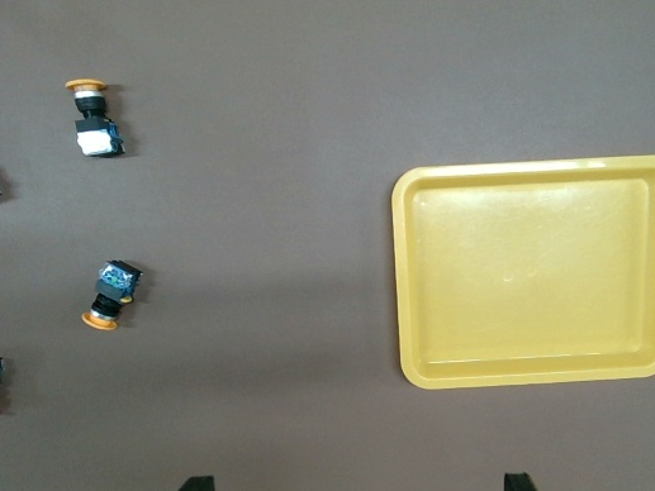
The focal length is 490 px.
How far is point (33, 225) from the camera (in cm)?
58.8
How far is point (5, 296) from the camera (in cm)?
60.5
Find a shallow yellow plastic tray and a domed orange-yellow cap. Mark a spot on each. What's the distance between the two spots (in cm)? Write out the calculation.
Shallow yellow plastic tray: at (537, 266), depth ≈ 59.9 cm
Domed orange-yellow cap: at (99, 323), depth ≈ 58.1 cm
Offset in the image plane ≈ 53.2 cm
Depth offset = 59.9 − 58.1 = 1.8 cm
Distance = √(offset in the image plane² + depth offset²) = √(53.2² + 1.8²) = 53.2 cm
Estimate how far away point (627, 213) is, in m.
0.586
